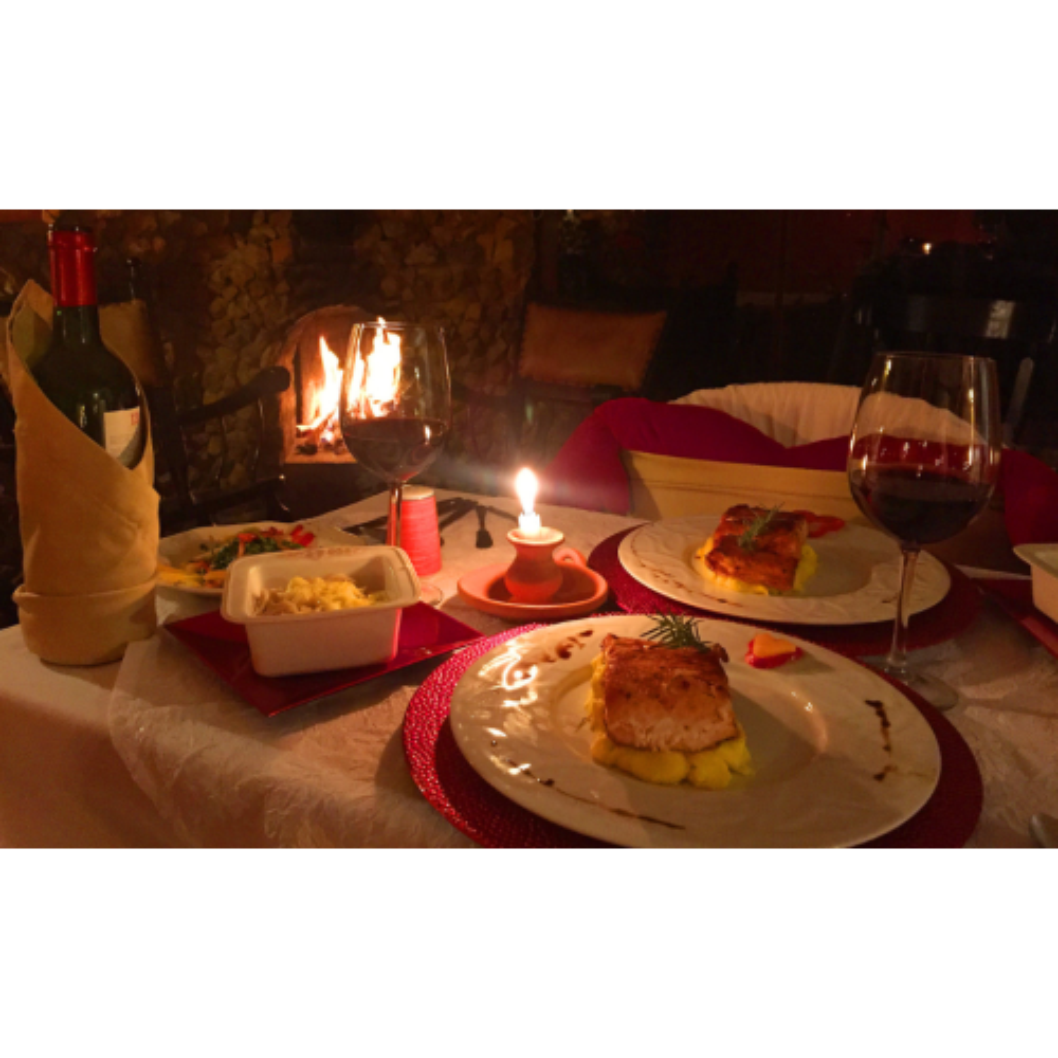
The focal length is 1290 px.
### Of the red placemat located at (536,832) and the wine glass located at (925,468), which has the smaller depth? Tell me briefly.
The red placemat is nearer the lens.

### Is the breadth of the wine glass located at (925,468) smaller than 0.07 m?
no

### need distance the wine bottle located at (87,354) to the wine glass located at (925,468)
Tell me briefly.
Approximately 0.594 m.

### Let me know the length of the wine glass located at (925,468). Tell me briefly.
It comes to about 0.232 m.

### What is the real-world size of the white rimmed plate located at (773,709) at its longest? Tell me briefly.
Roughly 0.297 m at its longest.

